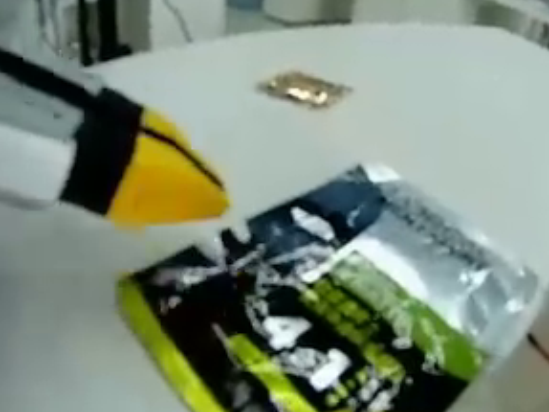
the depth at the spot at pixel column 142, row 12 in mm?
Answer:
1679
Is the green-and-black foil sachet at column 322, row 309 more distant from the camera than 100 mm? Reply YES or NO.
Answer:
YES
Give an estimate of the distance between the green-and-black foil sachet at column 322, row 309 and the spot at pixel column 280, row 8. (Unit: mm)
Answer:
3652
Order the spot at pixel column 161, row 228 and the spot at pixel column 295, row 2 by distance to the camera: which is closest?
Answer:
spot at pixel column 161, row 228
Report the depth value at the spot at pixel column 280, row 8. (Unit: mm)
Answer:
3323
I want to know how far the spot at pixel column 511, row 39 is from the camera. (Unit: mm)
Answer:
716
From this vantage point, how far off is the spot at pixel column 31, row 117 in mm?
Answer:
108
